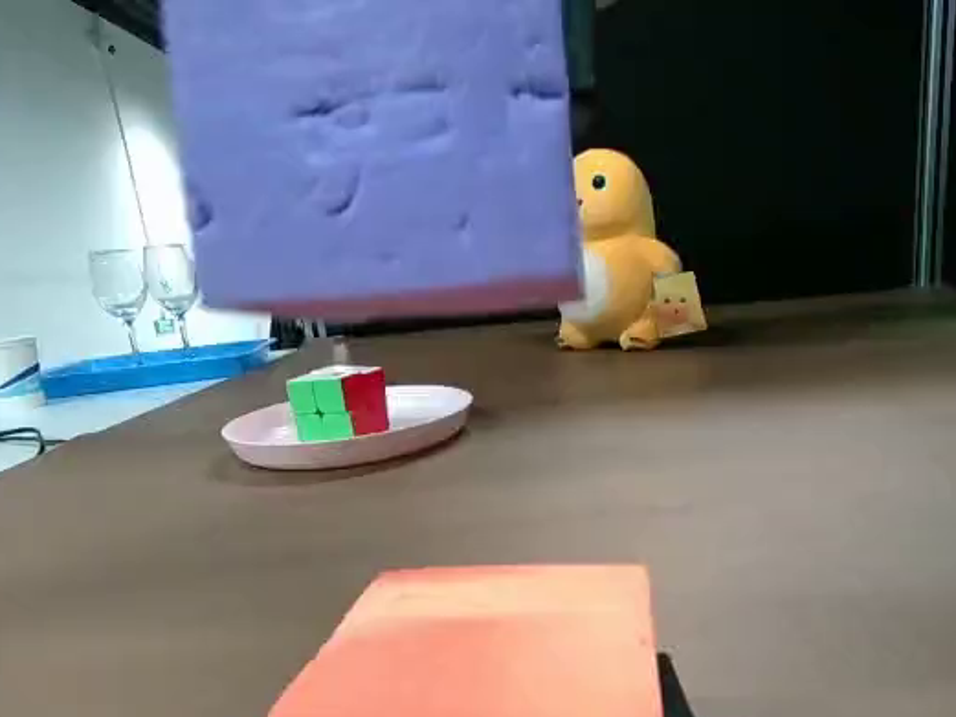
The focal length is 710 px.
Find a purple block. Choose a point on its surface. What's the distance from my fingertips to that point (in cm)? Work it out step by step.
Where the fingertips would meet: at (512, 681), depth: about 15.6 cm
Purple block: at (371, 158), depth: about 8.6 cm
Ahead = object depth - fingertip depth = 8.6 - 15.6 = -7.0 cm
Right of the fingertips: about -1.3 cm
Down from the fingertips: about -8.6 cm
Straight-line distance = sqrt(ahead^2 + right^2 + down^2) = sqrt((-7.0)^2 + (-1.3)^2 + (-8.6)^2) = 11.2 cm
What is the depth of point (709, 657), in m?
0.220
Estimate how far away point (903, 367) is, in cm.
62.0
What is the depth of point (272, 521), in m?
0.377
